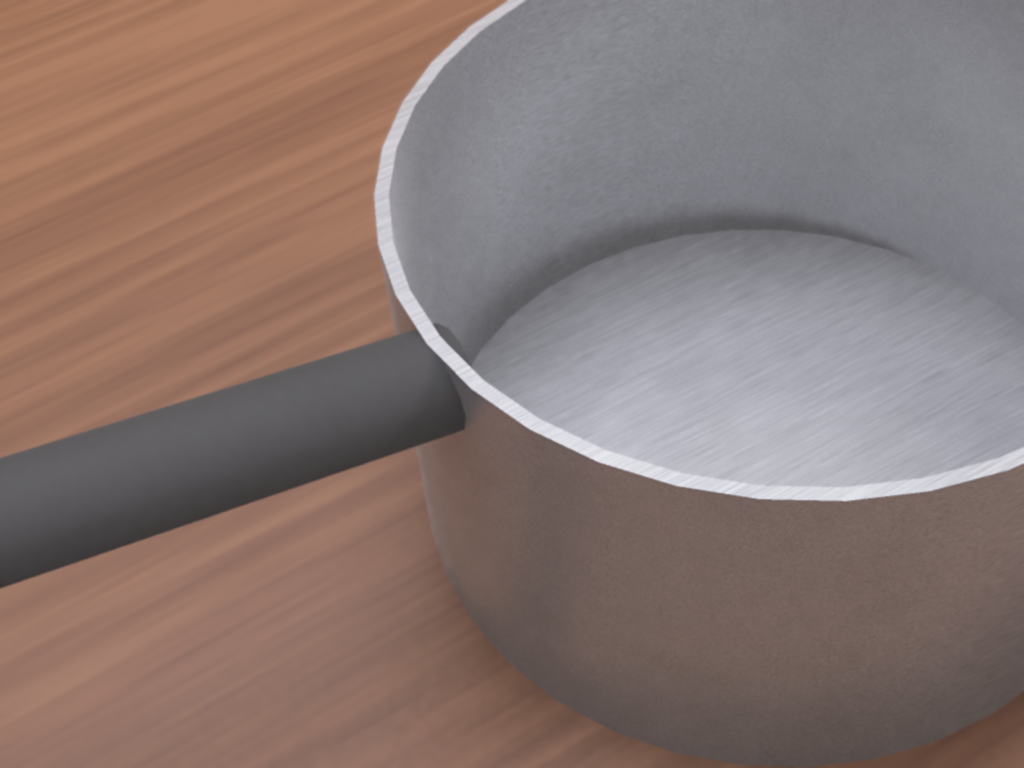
In this image, the depth of the point at (470,620) is roughly 42.3 cm.
Of the point at (163,454) and the point at (955,128), nearest the camera position is the point at (163,454).
Out of the point at (537,424) and the point at (14,597), closest to the camera is the point at (537,424).
The camera sees the point at (541,102) at a depth of 44.4 cm.
The z-distance from the camera to the point at (66,427) is 46.9 cm.
Going straight from the point at (541,102) to the point at (537,424) covers 13.1 cm.
